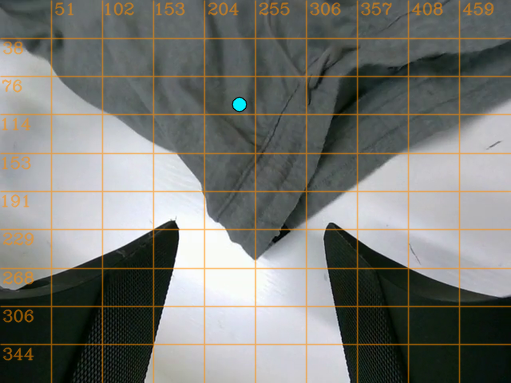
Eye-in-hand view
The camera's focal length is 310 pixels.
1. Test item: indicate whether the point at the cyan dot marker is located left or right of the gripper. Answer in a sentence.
Relative to the gripper, the point at the cyan dot marker is on the left.
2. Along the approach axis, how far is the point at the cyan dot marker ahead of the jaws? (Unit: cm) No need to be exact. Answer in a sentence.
Counting only the direction the gripper points, the point at the cyan dot marker is ahead of the jaw tips by 15 cm.
